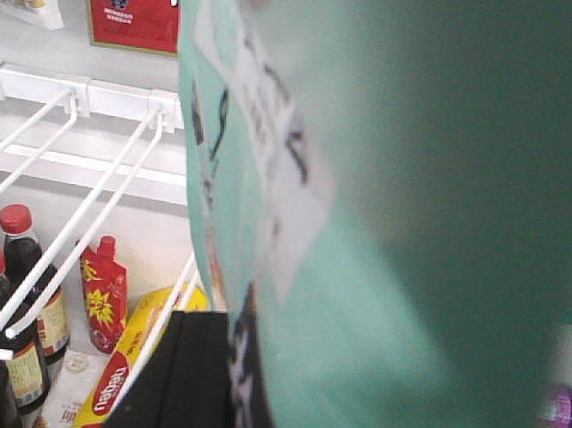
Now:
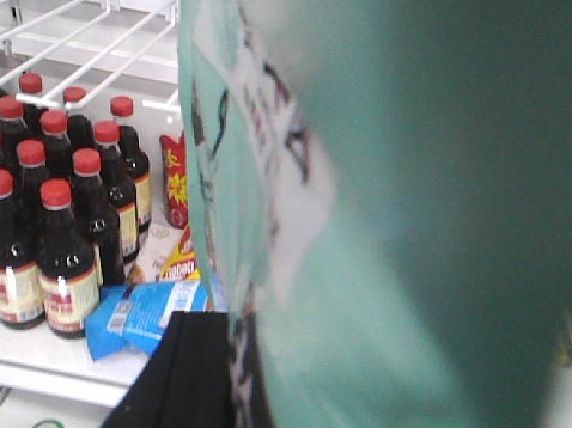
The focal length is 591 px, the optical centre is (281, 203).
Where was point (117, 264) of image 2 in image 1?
[10, 424]
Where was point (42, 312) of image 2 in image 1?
out of view
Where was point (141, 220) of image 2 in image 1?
[54, 348]
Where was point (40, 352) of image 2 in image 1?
out of view
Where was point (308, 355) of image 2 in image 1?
moved
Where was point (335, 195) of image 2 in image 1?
moved
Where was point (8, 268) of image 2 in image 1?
out of view
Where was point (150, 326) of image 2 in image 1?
out of view
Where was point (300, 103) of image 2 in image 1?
moved
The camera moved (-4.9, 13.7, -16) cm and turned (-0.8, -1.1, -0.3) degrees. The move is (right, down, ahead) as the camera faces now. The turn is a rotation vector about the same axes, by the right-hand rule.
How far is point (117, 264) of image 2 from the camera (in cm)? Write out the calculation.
Match in image 1: (10, 424)
Lens distortion: small
Corrected for the turn = (10, 424) rotated by (0.8, 1.1, 0.3) degrees = (24, 411)
Parallax in y = 411 − 264 = 147 px
Pixels from centre = 411 − 203 = 208 px
Depth = (focal length × move down − pixels from centre × move ahead) / parallax = (591 × 13.7 − 208 × (-16)) / 147 = (8096.7 − (-3328)) / 147 = 11424.7 / 147 = 77.7 cm
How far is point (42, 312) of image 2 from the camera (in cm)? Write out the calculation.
Match in image 1: out of view, so can't triangulate
Depth ≈ 73.4 cm
